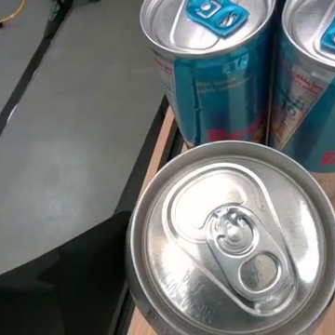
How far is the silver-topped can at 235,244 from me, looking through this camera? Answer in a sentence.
Along the camera's viewing axis, the silver-topped can at 235,244 is 7.9 centimetres out.

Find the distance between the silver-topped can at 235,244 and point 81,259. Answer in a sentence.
Point 81,259 lies at a distance from the silver-topped can at 235,244 of about 3.9 centimetres.

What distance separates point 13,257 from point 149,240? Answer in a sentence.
A straight line from point 13,257 to point 149,240 would be 135.7 centimetres long.

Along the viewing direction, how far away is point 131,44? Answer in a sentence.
The z-distance from the camera to point 131,44 is 163.2 centimetres.

